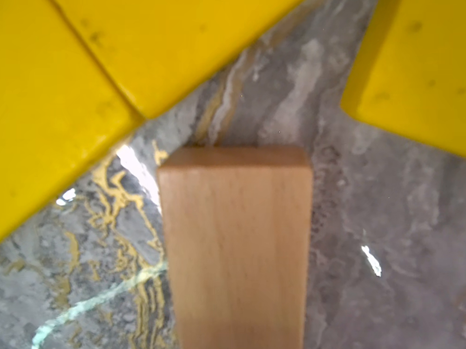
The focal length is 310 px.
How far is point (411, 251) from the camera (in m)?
0.077
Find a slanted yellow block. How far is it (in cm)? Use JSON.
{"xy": [6, 111], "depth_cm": 5.5}
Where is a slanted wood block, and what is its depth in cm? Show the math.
Pixel: (220, 251)
Edge pixels: (174, 311), (304, 311)
Size in pixels = 304 - 174 = 130 px
Real size ~ 2.8 cm
Depth = focal length * real size / size in pixels = 310 * 2.8 / 130 = 6.7 cm
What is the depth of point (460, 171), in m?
0.069
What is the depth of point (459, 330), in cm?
8.6
